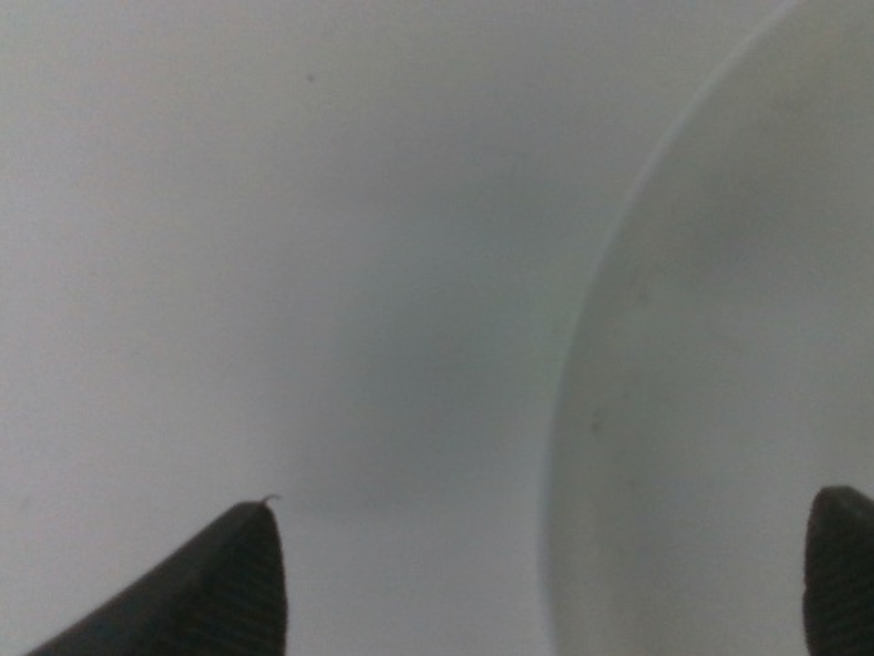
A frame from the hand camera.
What's the left/right, up/down, in/out move that gets the jaws onto the white bowl located at (848, 330)?
Answer: right 52mm, up 18mm and forward 37mm
